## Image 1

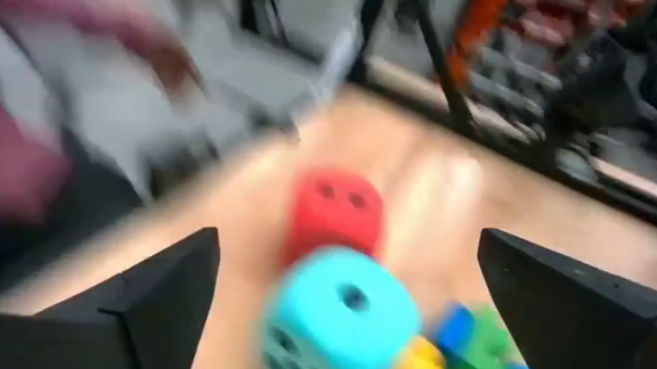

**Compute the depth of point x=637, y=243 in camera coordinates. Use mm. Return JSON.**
{"answer_mm": 573}

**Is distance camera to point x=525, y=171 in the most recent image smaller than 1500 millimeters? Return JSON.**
{"answer": true}

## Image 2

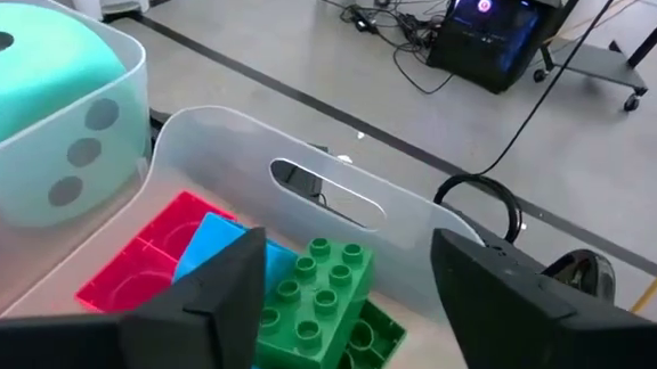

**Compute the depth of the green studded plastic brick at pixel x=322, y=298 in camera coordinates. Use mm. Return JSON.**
{"answer_mm": 141}

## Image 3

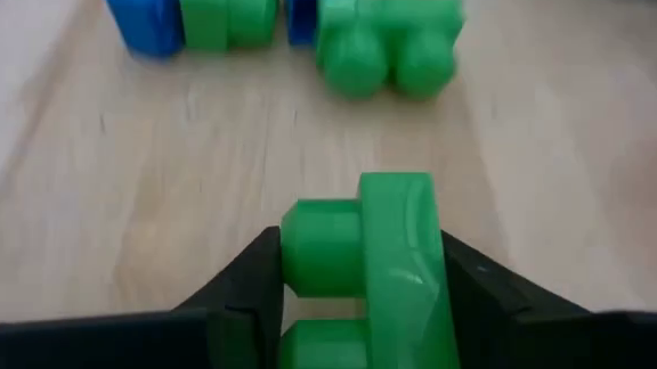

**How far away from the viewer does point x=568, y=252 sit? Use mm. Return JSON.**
{"answer_mm": 142}

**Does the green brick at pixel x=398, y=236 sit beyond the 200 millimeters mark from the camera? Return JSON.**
{"answer": false}

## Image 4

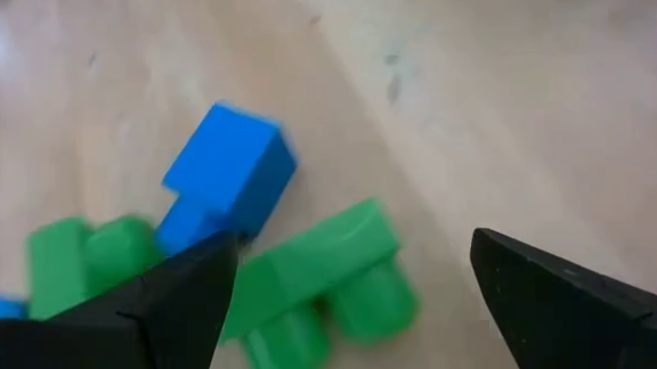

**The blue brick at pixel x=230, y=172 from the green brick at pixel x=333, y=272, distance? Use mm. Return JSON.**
{"answer_mm": 45}

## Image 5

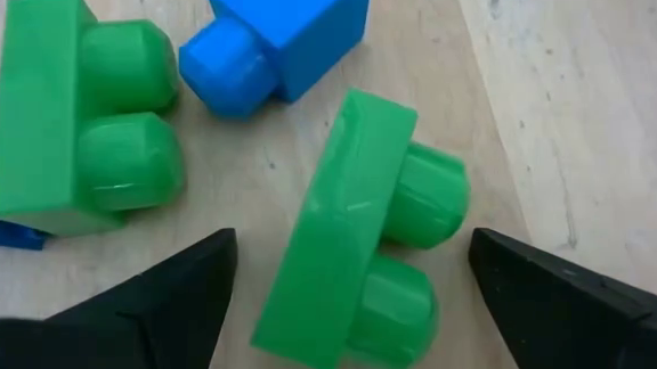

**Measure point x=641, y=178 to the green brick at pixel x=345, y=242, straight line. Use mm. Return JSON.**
{"answer_mm": 93}

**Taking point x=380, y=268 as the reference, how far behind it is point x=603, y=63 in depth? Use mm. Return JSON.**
{"answer_mm": 37}

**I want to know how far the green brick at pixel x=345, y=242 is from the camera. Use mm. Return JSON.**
{"answer_mm": 77}

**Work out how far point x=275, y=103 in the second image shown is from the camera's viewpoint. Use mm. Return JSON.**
{"answer_mm": 1539}

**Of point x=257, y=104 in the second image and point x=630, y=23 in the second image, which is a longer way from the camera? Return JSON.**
{"answer": "point x=630, y=23 in the second image"}

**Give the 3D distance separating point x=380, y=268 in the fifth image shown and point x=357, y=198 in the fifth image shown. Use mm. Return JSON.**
{"answer_mm": 16}

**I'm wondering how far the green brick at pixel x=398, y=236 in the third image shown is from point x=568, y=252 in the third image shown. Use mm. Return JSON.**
{"answer_mm": 92}

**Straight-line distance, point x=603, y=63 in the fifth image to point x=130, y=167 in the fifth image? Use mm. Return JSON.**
{"answer_mm": 140}

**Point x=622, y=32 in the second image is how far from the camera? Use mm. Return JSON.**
{"answer_mm": 2697}

